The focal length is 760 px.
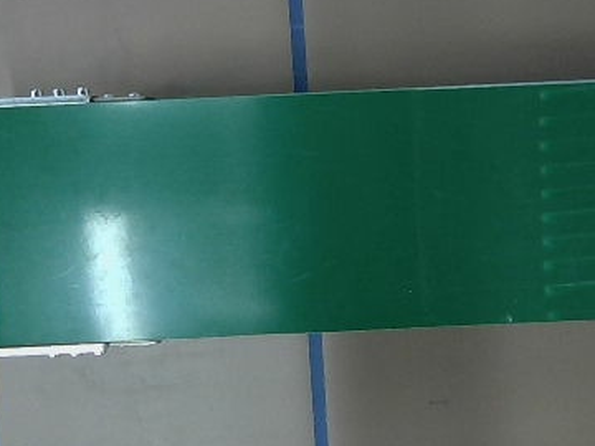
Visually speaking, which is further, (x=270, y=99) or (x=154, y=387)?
(x=154, y=387)

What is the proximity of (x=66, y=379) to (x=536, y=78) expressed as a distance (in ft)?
1.307

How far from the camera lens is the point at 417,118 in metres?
0.465

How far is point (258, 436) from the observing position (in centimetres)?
56.3

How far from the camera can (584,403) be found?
1.843 ft

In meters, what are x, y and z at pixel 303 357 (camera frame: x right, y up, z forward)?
(0.004, -0.097, 0.556)

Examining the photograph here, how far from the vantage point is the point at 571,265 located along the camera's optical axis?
475 mm

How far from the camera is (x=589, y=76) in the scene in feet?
1.754

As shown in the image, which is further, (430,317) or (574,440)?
(574,440)

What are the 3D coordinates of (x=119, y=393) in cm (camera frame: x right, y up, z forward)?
(-12.9, -12.4, 55.9)

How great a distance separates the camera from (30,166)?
467mm

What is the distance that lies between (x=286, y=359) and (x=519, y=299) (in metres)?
0.173

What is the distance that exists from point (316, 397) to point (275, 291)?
12.2 centimetres

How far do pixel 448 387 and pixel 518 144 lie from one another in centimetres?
19.3

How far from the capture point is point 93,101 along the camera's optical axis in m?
0.466

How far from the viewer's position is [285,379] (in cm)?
55.8

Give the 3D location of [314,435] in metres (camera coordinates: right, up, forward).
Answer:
(0.013, -0.155, 0.563)

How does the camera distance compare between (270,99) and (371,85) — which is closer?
(270,99)

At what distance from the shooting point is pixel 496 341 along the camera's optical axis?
1.823 ft

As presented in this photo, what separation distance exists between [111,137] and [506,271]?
0.257m

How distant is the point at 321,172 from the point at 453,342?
0.176 metres
